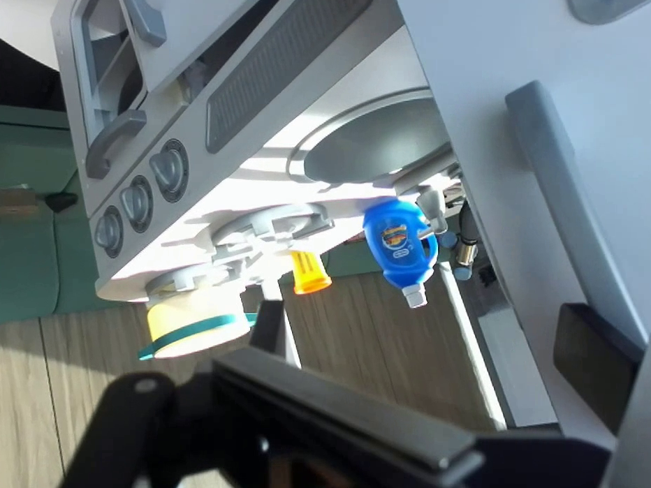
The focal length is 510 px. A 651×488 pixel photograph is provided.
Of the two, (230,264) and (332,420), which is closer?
(332,420)

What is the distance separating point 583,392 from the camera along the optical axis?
0.479 feet

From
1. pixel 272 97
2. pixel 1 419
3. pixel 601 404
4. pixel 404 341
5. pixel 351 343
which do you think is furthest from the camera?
pixel 404 341

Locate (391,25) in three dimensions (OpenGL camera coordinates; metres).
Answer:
(0.038, 0.125, -0.293)

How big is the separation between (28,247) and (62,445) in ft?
2.861

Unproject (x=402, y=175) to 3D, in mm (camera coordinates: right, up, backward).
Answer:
(78, 70, -520)

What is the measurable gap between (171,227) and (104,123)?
9.45 inches

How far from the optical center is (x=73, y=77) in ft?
2.157

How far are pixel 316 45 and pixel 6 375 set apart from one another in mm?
2389

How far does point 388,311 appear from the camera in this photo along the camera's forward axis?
140.87 inches

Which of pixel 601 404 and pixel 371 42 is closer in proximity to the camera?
pixel 601 404

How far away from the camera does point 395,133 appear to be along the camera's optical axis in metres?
0.412

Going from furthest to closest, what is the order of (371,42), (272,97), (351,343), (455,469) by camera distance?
1. (351,343)
2. (272,97)
3. (371,42)
4. (455,469)

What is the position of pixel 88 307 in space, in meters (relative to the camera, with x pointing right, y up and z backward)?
(-1.104, -0.297, -2.390)

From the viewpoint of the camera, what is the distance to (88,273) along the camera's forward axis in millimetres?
2410

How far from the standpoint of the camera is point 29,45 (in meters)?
0.814

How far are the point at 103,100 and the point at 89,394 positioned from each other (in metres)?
2.096

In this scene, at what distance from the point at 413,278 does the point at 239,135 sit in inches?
11.06

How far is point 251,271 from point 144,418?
561 mm

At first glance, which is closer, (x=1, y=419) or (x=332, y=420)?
(x=332, y=420)

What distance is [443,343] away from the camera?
3.881 metres

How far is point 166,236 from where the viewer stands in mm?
504

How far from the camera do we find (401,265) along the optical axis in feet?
1.919
